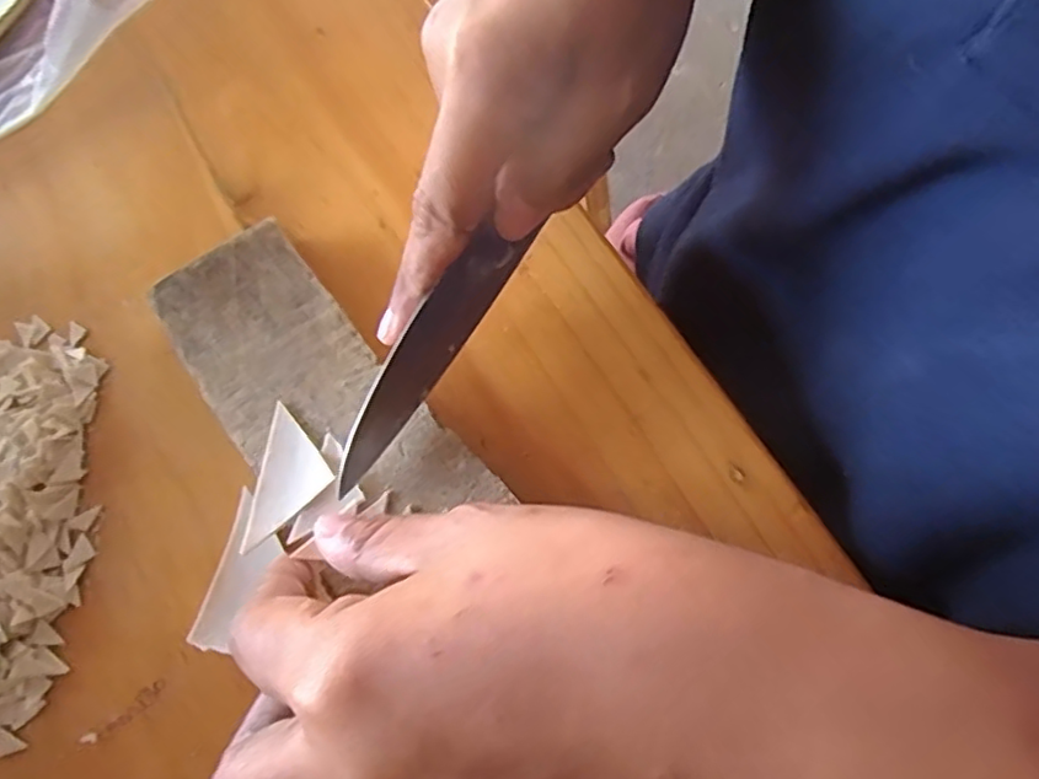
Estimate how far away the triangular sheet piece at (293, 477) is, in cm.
22.2
